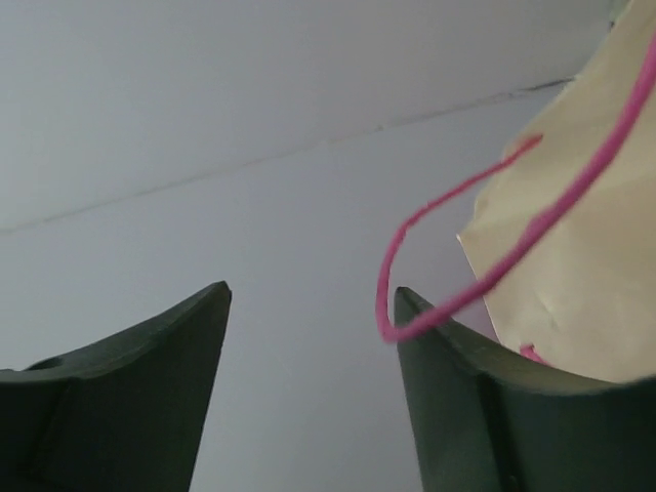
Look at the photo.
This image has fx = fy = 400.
Give me the depth of the spot at pixel (439, 321).
107mm.
Compare the depth of the spot at pixel (32, 148) and the spot at pixel (585, 325); which is closer to the camera?
The spot at pixel (585, 325).
Tell me the distance from the camera to the spot at pixel (410, 457).
194mm.
Could you estimate how far the spot at pixel (85, 248) is from the camera?
314mm.
Quick check: how far is the spot at pixel (85, 248) from the spot at pixel (439, 321)?
303mm.
